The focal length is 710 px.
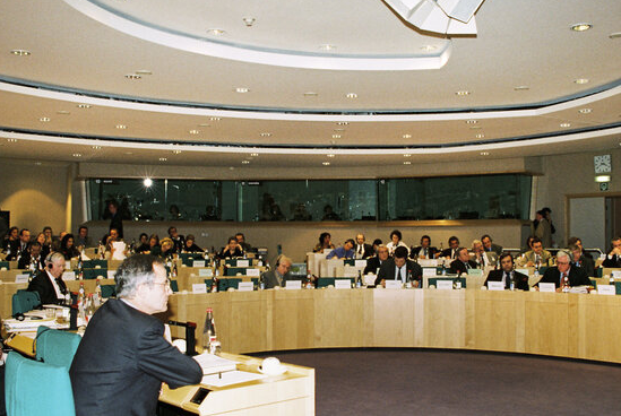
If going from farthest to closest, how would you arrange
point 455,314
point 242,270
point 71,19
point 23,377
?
point 242,270
point 455,314
point 71,19
point 23,377

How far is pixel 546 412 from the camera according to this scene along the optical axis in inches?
257

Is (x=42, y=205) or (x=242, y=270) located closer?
(x=242, y=270)

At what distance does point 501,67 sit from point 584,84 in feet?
6.62

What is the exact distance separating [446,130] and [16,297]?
9.66 m

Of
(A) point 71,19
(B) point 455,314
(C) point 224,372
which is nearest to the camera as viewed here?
(C) point 224,372

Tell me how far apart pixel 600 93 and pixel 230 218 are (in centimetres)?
1211

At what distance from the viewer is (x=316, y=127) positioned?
13.7 m

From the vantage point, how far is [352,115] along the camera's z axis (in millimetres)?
12865

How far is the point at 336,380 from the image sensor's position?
7873 mm

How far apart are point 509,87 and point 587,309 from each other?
3.64m

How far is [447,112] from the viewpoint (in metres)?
12.9

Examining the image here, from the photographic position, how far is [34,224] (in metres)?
19.0

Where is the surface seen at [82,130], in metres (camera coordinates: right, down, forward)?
(-4.55, -1.54, 14.14)

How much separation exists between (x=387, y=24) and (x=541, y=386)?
13.9 feet

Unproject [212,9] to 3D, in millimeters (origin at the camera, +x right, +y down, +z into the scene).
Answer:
(-1004, -2024, 7284)

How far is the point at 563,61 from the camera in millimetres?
9138

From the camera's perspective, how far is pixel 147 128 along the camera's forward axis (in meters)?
13.7

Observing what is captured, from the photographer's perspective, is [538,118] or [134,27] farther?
[538,118]

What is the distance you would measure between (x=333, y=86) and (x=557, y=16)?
393cm

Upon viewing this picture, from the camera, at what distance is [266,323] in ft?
30.8

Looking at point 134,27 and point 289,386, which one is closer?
point 289,386

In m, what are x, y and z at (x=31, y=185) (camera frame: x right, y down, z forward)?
(-7.45, -0.59, 18.91)
